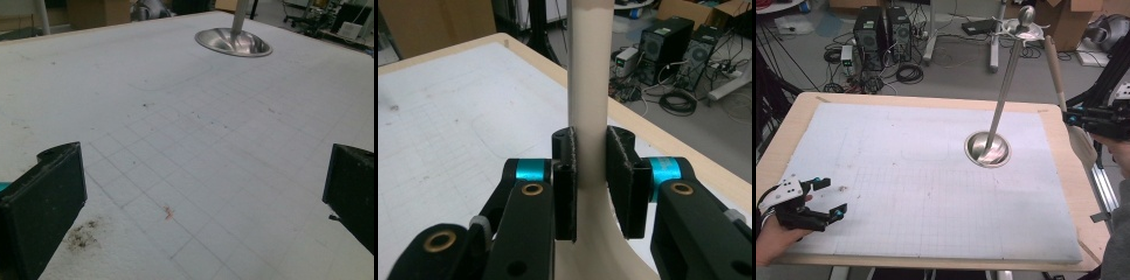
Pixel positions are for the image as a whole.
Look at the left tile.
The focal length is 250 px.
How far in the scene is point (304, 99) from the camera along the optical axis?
33.8cm

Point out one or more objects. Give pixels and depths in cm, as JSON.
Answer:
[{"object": "white gridded mat", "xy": [177, 117], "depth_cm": 26.7}]

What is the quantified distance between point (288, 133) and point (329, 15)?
3809 mm

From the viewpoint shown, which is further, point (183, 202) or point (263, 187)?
point (263, 187)

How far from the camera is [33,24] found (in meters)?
1.974

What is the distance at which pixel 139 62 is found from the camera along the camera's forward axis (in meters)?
0.366

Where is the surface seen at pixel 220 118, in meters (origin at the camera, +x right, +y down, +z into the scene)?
(0.036, -0.023, 0.276)

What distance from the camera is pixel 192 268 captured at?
0.147 metres

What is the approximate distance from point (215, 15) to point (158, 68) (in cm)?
39.8

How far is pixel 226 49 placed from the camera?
446 mm

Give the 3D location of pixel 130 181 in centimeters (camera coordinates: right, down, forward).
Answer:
(-4.3, 3.1, 19.1)

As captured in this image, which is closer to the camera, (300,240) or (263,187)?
(300,240)

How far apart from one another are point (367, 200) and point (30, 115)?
0.263 meters

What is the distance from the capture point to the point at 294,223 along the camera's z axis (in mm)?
181

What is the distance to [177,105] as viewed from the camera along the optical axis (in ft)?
0.936

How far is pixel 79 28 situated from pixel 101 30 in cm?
215.6

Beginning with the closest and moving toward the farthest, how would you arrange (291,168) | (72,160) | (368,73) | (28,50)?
(72,160) < (291,168) < (28,50) < (368,73)

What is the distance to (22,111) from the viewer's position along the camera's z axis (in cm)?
24.1
